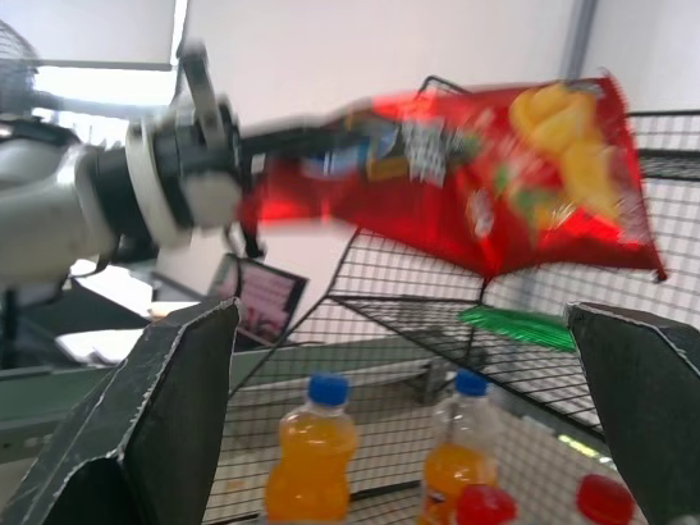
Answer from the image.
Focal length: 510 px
How far are the spot at (90, 219) and the spot at (210, 195) from each other (meters)? Digits only.
Answer:
0.064
I want to know how far the spot at (196, 182) is from the camera. In meters, please. Digits only.
Answer:
0.265
How far is the spot at (461, 473) from where the picture was taken (meters)? Digits only.
Answer:
0.396
